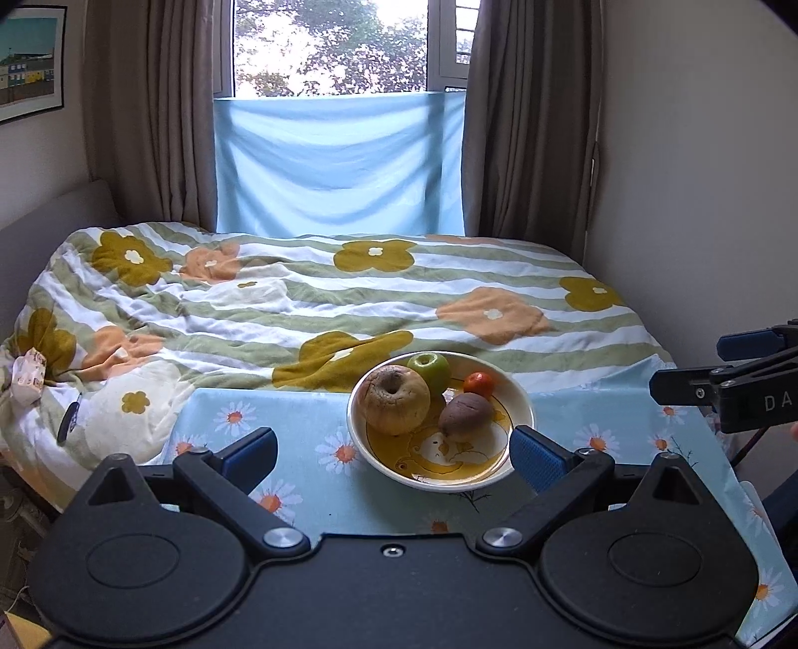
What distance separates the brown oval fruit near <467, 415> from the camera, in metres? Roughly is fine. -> The brown oval fruit near <467, 415> sits about 0.37 metres away.
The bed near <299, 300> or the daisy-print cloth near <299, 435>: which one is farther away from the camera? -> That's the bed.
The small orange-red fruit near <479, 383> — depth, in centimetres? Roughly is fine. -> Roughly 41 centimetres.
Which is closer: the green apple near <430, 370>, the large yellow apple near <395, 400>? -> The large yellow apple, I think.
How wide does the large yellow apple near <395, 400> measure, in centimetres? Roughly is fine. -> Probably around 6 centimetres.
